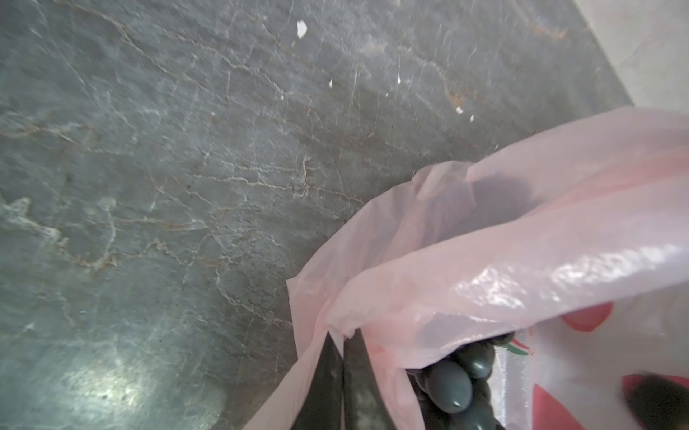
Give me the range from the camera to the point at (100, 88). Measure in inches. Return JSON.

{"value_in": 4.1}

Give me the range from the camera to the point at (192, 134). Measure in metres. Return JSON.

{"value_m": 0.115}

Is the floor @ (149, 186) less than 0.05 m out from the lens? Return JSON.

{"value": false}

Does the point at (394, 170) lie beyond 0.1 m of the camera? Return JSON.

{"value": true}

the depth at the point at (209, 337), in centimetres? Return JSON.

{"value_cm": 10.8}

